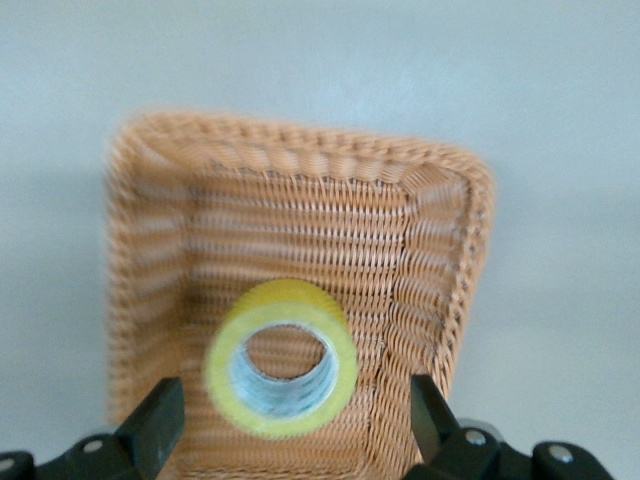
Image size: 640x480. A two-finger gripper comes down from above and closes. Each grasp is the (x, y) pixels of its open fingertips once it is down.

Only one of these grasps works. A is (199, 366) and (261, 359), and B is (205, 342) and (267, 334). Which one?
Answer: A

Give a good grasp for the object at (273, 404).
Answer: [[202, 345], [255, 349]]

